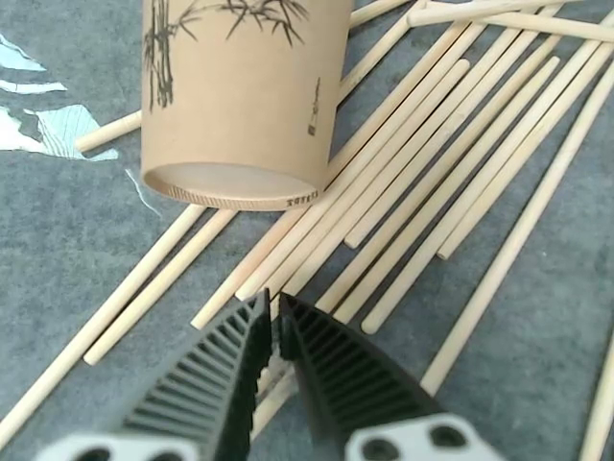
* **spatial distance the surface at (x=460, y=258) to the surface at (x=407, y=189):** 3.0 cm
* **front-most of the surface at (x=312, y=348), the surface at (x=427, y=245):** the surface at (x=312, y=348)
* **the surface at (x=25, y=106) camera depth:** 15.8 cm
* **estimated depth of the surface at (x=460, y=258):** 15.1 cm
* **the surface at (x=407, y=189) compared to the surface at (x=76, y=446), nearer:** the surface at (x=76, y=446)
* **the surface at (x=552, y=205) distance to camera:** 15.2 cm
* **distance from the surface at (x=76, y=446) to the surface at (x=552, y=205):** 15.4 cm
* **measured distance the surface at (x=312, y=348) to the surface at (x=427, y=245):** 6.4 cm
